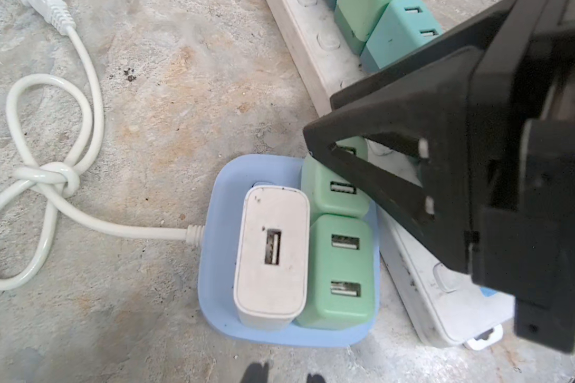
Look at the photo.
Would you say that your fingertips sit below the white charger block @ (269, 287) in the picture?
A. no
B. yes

B

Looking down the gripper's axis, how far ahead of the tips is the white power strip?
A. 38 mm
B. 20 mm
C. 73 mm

C

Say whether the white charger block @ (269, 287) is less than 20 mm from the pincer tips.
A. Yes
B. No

B

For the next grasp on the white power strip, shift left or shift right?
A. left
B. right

B

